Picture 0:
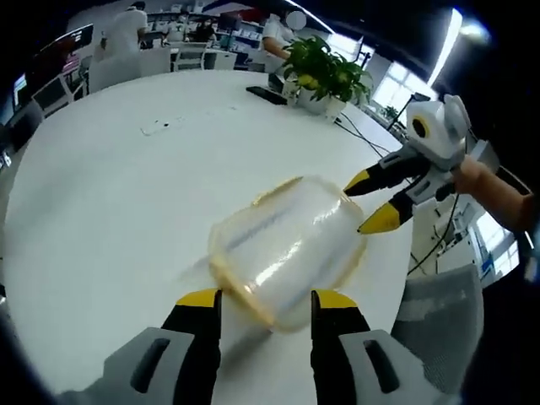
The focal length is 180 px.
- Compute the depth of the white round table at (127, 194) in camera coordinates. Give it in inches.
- 7.6 inches.
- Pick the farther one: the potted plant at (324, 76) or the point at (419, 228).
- The point at (419, 228).
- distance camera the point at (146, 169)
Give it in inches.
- 9.0 inches.
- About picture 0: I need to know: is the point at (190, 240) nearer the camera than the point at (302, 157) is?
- Yep.
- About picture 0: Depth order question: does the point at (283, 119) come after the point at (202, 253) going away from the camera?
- Yep.
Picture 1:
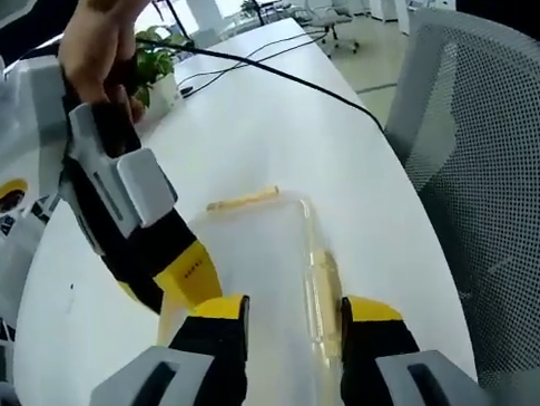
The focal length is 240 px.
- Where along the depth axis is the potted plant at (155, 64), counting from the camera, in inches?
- 22.3 inches.
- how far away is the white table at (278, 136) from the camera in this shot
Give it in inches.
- 13.7 inches.
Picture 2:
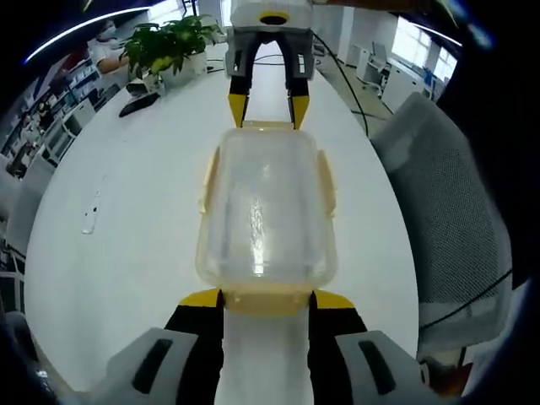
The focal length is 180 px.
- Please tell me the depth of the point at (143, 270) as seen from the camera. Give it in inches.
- 7.6 inches.
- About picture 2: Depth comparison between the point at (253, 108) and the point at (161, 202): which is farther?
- The point at (253, 108).
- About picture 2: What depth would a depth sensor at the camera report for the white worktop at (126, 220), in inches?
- 9.1 inches.
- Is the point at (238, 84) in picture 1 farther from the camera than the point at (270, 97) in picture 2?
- Yep.
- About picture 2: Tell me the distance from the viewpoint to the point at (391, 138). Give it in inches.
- 11.4 inches.
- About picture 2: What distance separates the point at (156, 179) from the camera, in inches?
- 10.6 inches.
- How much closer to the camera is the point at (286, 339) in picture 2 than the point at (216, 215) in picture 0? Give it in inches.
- 2.5 inches.
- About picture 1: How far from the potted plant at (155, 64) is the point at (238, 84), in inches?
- 11.4 inches.
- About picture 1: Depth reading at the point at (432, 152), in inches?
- 8.6 inches.
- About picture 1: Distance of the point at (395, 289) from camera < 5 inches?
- Nope.
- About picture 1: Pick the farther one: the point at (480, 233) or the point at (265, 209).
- The point at (265, 209).
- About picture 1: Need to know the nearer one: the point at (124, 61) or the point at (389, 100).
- The point at (124, 61).
